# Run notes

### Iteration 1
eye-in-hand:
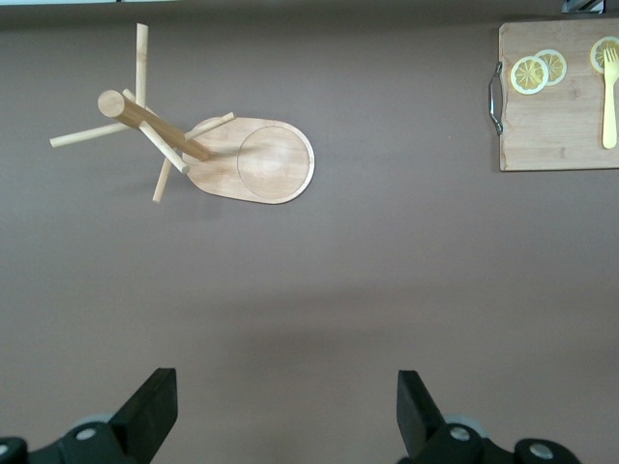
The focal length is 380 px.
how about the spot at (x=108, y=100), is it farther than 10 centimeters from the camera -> yep
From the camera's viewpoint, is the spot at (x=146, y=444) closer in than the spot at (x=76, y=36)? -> yep

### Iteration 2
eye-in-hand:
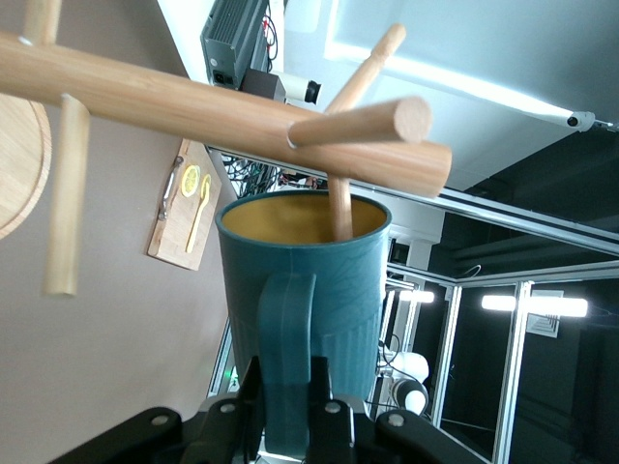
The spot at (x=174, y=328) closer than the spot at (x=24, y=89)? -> nope

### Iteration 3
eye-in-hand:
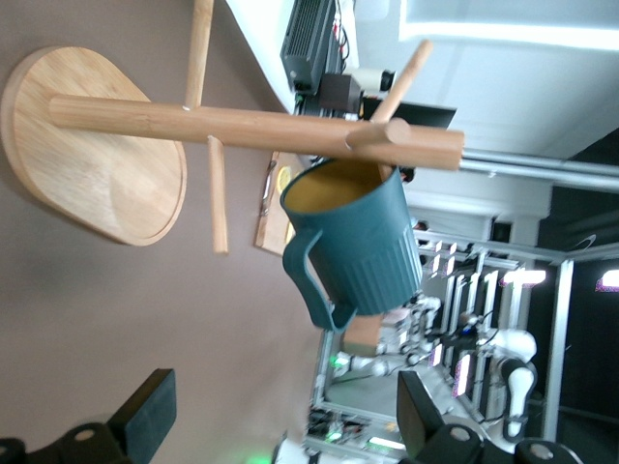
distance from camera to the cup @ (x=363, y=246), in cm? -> 23.5
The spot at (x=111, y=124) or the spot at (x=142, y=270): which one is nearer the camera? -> spot at (x=111, y=124)
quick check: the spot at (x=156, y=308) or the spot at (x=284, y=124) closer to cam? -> spot at (x=284, y=124)
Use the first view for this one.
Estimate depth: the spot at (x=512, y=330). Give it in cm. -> 64.4
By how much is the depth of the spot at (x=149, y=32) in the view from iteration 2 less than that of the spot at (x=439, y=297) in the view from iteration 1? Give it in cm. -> 18.3
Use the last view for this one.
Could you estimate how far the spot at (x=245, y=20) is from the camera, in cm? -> 55.7
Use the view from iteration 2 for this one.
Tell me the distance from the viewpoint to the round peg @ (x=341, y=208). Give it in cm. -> 16.8
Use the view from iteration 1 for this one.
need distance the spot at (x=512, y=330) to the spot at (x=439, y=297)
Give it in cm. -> 14.1
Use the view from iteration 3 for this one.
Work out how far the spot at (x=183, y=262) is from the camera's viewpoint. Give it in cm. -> 49.3
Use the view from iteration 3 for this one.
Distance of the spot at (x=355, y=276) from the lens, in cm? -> 24.9
